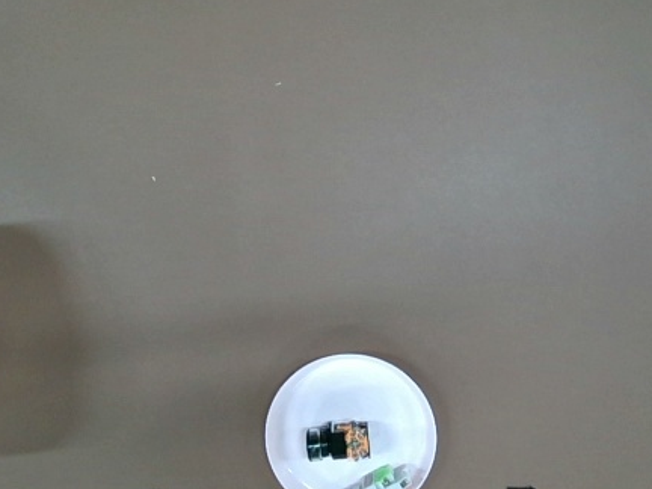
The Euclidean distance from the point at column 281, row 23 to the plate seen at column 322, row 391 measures 39.3 cm.
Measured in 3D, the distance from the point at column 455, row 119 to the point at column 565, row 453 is 38.0 cm.
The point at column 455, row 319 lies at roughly 61.6 cm from the camera.
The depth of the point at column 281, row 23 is 63.2 cm.
